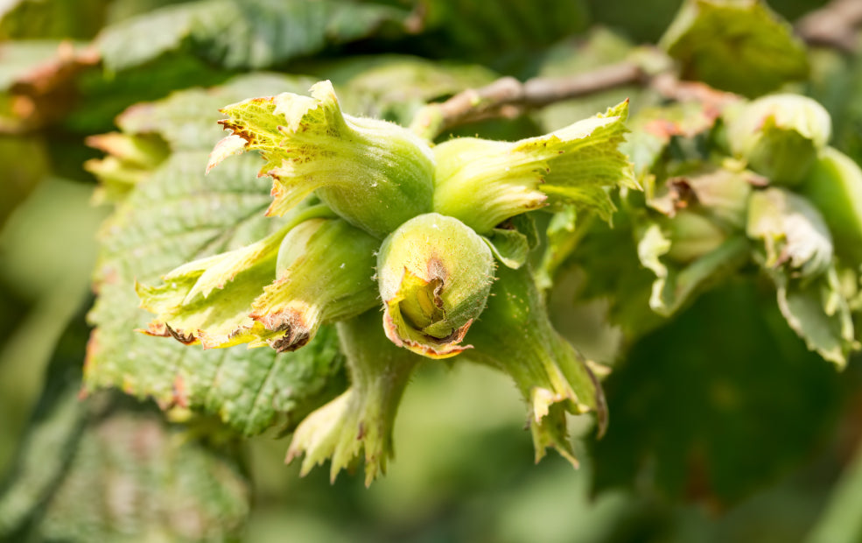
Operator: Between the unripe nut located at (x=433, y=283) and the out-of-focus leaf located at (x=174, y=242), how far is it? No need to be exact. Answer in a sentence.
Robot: Measured point to point, the out-of-focus leaf located at (x=174, y=242) and the unripe nut located at (x=433, y=283) are 8 centimeters apart.
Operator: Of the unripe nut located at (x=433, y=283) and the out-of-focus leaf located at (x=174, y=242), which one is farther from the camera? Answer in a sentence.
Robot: Seen from the camera, of the out-of-focus leaf located at (x=174, y=242) and the unripe nut located at (x=433, y=283) the further one is the out-of-focus leaf.
